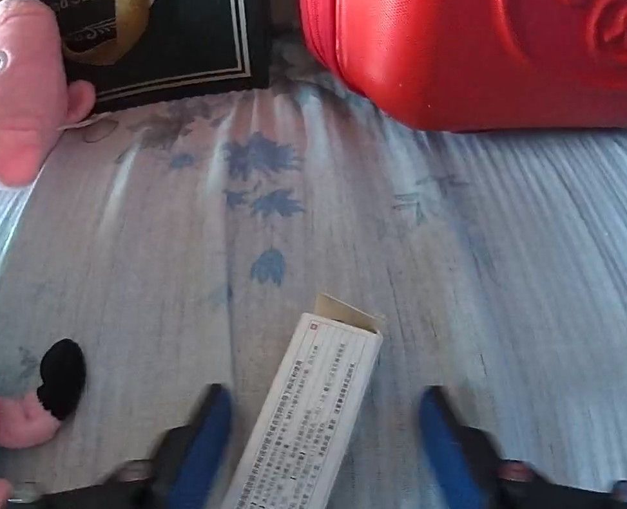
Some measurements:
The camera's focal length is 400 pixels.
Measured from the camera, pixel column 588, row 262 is 15.6 cm away.
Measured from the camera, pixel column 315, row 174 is 18.7 cm away.
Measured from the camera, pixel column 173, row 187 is 18.5 cm away.
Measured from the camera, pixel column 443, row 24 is 13.8 cm away.
